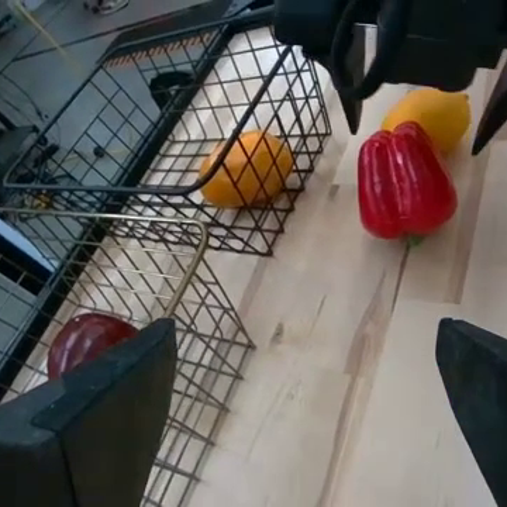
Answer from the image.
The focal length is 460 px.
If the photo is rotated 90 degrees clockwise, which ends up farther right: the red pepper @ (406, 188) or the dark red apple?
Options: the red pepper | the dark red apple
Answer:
the red pepper
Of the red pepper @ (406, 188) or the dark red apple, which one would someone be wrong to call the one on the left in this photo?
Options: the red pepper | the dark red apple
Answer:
the red pepper
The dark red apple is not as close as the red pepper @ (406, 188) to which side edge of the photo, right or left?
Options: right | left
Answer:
right
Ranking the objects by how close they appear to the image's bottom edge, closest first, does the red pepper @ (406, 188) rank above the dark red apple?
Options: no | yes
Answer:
no
